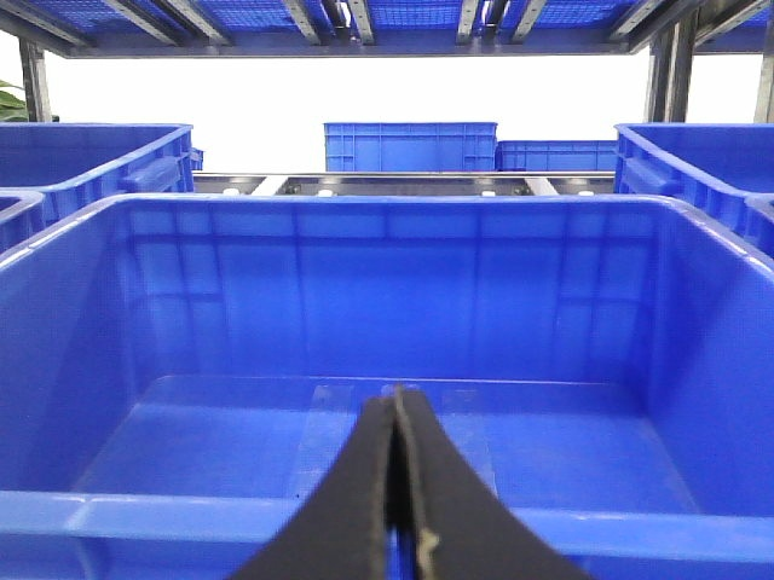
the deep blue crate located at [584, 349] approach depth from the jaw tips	13 in
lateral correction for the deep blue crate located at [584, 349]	right
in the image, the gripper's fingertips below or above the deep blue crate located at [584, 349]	below
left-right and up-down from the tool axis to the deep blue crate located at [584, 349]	6 in right and 6 in down
